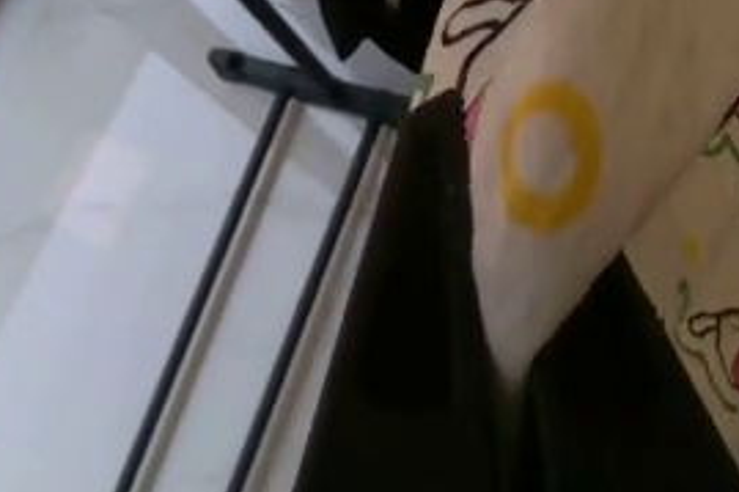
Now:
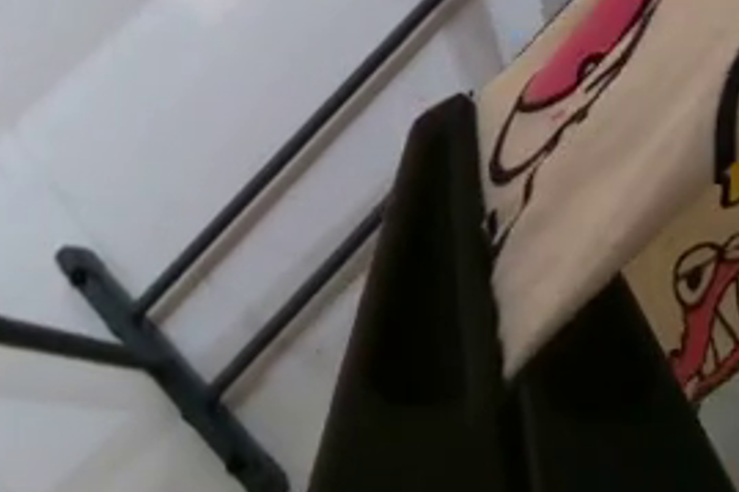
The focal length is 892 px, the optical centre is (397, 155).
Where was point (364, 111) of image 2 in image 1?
[220, 319]
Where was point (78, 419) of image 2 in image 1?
out of view
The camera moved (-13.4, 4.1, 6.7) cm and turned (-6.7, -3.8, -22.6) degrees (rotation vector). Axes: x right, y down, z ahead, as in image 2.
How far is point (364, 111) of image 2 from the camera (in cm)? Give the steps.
Match in image 1: (220, 319)
Lens distortion: small
With the camera's turn undone = (220, 319) rotated by (6.7, 3.8, 22.6) degrees = (253, 147)
Parallax in x = 253 - 364 = -111 px
Pixels from centre = 253 - 397 = -144 px
Depth = (focal length · move right - pixels from centre · move ahead) / parallax = (892 · (-13.4) - (-144) · 6.7) / (-111) = (-11952.8 - (-964.8)) / (-111) = -10988 / (-111) = 99.0 cm
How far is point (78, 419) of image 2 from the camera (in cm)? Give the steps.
Match in image 1: out of view, so can't triangulate
Depth ≈ 90.4 cm
